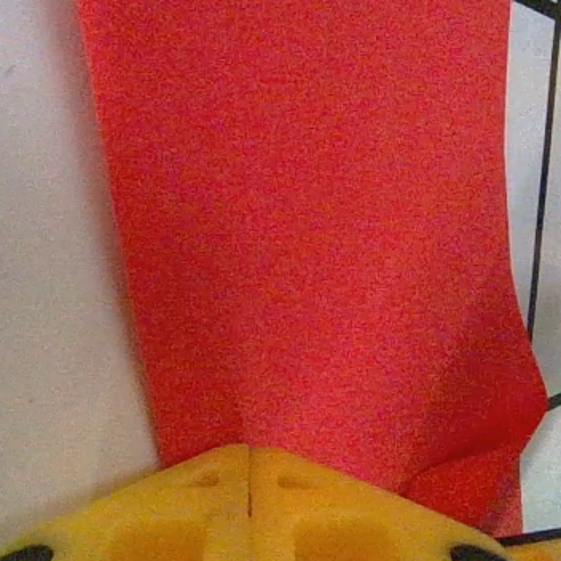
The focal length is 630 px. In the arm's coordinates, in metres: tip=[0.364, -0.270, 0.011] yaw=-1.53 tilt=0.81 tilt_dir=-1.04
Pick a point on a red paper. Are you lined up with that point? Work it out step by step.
Red paper: pixel (300, 96)
Going straight down, the gripper lands at: (237, 472)
Offset right in the image: about 0.009 m
Offset up in the image: about 0.056 m
Image right, in the arm's axes = (cos(yaw), sin(yaw)) = (cos(-1.53), sin(-1.53)) = (0.041, -0.999)
Image up, in the arm's axes = (-sin(yaw), cos(yaw)) = (0.999, 0.041)
Move = offset right * image right + offset up * image up = 0.009 * (0.041, -0.999) + 0.056 * (0.999, 0.041) = (0.056, -0.007) m
Goal = tip + move = (0.364, -0.270) + (0.056, -0.007) = (0.420, -0.277) m
Distance to move = sqrt(0.056^2 + (-0.007)^2) = 0.056 m
Lined up (within 0.02 m)? 0.056 >= 0.02, so no
